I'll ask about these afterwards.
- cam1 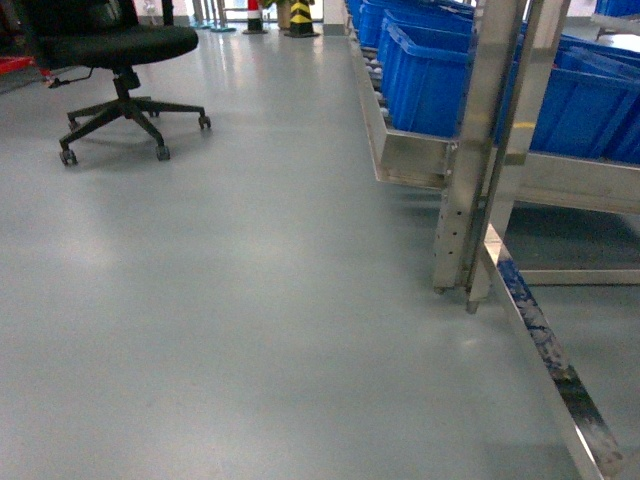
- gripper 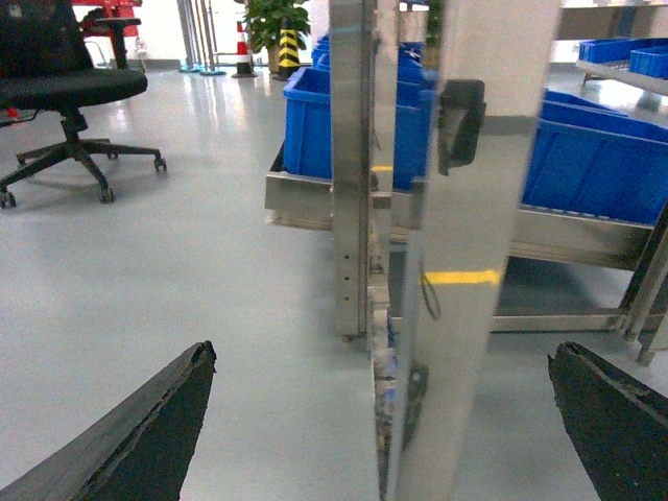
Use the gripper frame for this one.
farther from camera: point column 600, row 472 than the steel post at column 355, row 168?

no

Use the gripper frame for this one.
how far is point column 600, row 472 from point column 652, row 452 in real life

0.018 metres

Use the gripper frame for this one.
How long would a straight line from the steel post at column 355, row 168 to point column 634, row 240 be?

0.629 metres

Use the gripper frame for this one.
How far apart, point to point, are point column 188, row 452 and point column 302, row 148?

0.767 metres

